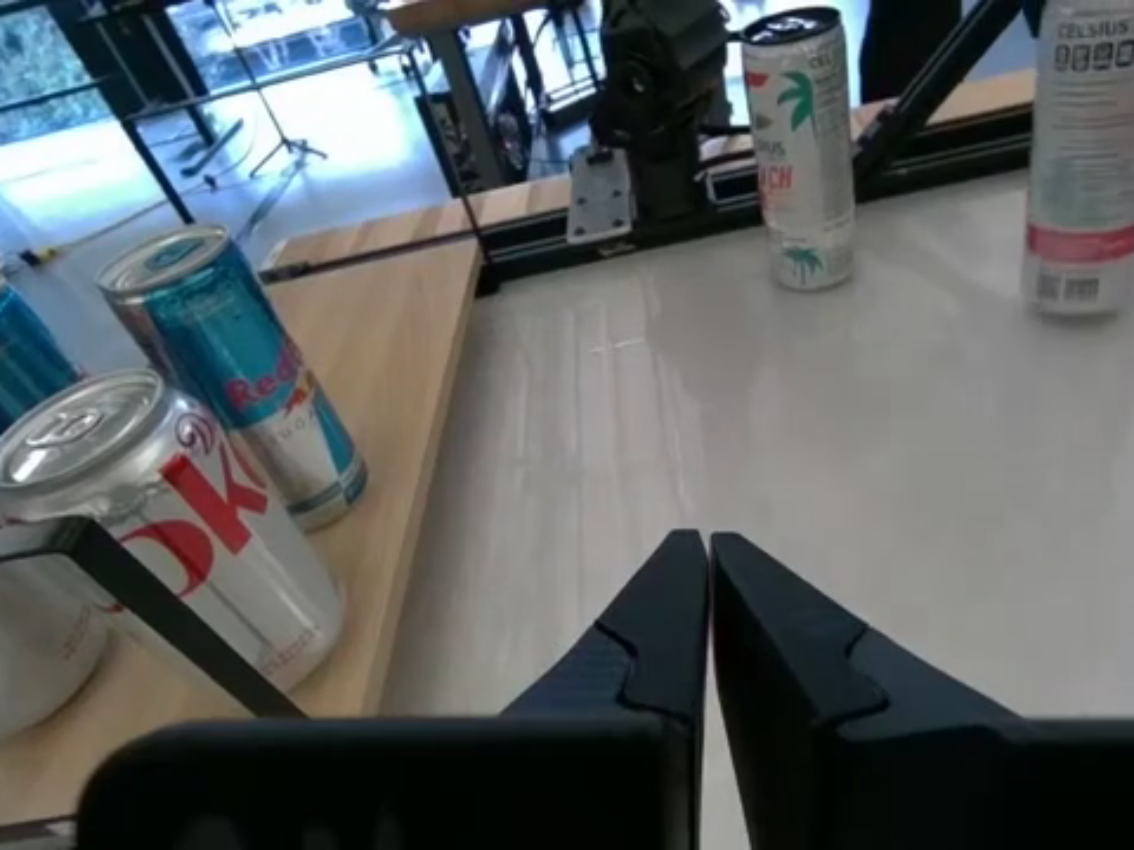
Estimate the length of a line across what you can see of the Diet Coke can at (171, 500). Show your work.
Actual size ≈ 12.3 cm
Endpoints: (31, 411), (340, 608)
Apparent size = sqrt((340 - 31)^2 + (608 - 411)^2) = 366 px
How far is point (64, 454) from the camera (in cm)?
22.5
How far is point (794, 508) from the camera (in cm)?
37.1
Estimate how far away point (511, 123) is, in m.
1.873
